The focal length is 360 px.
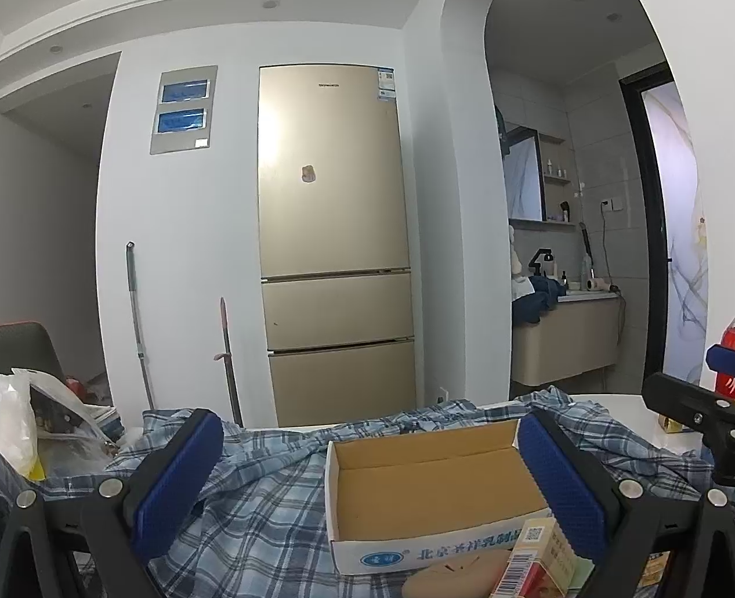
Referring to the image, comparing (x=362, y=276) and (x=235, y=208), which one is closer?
(x=362, y=276)

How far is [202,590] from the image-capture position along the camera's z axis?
0.568 ft

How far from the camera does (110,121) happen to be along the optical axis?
1.382m

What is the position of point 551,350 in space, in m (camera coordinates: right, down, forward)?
(0.867, 0.238, 1.513)

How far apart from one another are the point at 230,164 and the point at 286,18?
0.975 m

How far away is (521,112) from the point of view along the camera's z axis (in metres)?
1.925

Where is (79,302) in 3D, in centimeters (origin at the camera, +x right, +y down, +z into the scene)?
(-276.5, 0.9, 260.1)

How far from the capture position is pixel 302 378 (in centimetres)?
120.8

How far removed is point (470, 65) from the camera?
136.6 cm

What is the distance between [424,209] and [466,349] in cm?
73.1

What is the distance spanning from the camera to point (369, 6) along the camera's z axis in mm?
1509

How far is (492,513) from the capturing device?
0.924 feet

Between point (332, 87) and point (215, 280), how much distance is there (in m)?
1.009

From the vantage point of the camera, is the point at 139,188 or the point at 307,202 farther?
the point at 139,188

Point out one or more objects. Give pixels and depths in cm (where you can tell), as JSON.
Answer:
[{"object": "fridge", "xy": [334, 241], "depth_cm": 120.8}, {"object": "blue plaid cloth", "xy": [267, 531], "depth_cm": 27.2}, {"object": "yellow-red carton", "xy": [529, 590], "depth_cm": 12.8}, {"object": "plastic bag", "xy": [5, 421]}]

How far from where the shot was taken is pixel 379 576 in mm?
216

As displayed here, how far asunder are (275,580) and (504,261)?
4.790 feet
